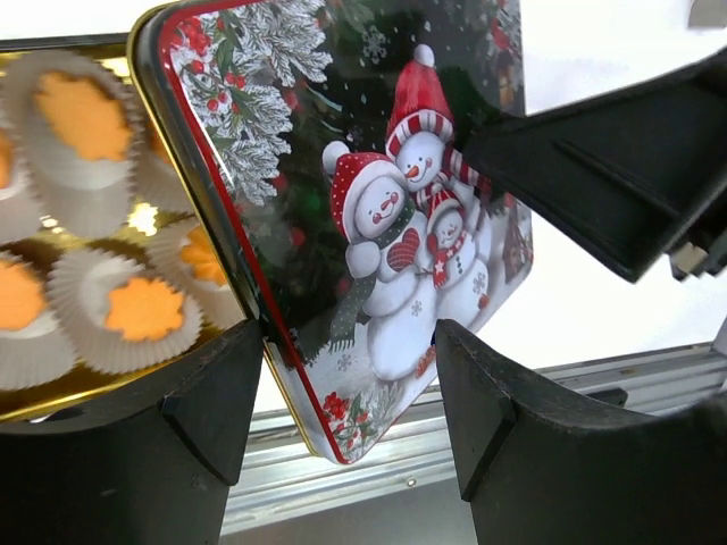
The z-distance from the camera to the lid at (392,227) is 16.0cm.
Between pixel (499,26) and pixel (138,392), the one lying at greater depth is pixel (499,26).
For pixel (554,277) versus pixel (314,375), the deeper object is pixel (554,277).
The distance between the camera and pixel (218,376) comes out to 10.9cm.
From the lens, pixel (453,203) is about 18.2cm away.
Looking through the camera, pixel (562,337) is about 44.6cm away.
